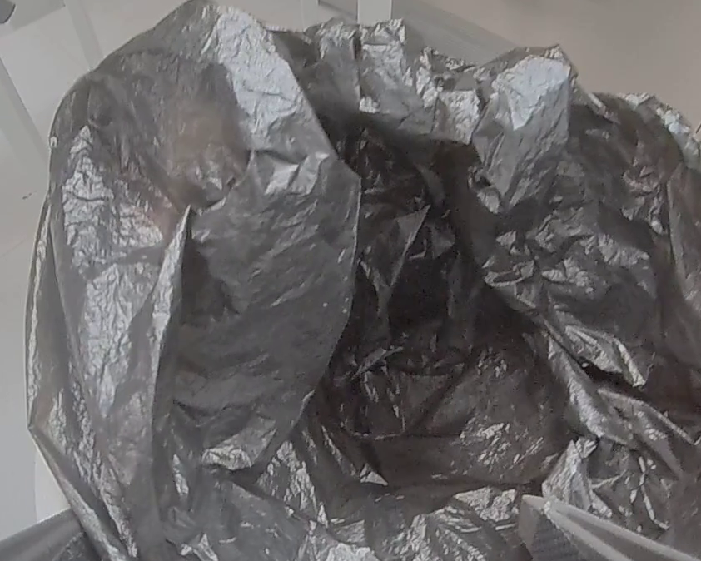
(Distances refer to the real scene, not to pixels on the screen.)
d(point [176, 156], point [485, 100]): 8.1 cm
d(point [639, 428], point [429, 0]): 62.1 cm
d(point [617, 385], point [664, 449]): 2.8 cm
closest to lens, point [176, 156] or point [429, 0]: Point [176, 156]
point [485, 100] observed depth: 11.1 cm
